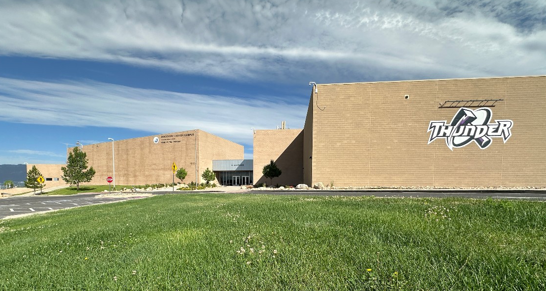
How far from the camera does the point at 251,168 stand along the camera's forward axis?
50931 millimetres

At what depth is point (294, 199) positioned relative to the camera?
475 inches

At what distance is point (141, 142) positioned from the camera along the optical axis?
51.2 metres

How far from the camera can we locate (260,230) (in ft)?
17.5

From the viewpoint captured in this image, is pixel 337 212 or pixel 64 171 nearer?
pixel 337 212

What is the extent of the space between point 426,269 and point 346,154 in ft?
80.6

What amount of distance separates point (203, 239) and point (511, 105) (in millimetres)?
30692

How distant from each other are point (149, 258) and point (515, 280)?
4.46 m

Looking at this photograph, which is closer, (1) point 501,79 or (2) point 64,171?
(1) point 501,79

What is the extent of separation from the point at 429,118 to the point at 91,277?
28371 millimetres

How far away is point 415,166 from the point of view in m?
25.4

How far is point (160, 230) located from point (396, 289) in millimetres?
5235

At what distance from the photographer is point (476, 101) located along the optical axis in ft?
81.0

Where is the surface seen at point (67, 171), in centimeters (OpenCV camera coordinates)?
(-3652, 469, 4477)

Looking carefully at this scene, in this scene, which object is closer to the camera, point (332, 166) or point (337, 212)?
point (337, 212)

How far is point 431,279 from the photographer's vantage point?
2699 millimetres

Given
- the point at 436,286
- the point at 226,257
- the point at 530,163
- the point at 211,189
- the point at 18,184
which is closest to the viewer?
the point at 436,286

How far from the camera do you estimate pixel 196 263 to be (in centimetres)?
366

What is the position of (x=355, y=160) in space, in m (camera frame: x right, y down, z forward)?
(8.30, 1.49, 26.56)

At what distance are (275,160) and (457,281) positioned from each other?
129ft

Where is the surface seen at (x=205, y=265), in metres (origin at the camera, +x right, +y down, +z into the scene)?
(-0.94, 1.64, 3.56)

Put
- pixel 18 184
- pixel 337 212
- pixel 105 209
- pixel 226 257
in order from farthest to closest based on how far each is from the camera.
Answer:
pixel 18 184 > pixel 105 209 > pixel 337 212 > pixel 226 257

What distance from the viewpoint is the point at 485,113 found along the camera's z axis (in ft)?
80.6
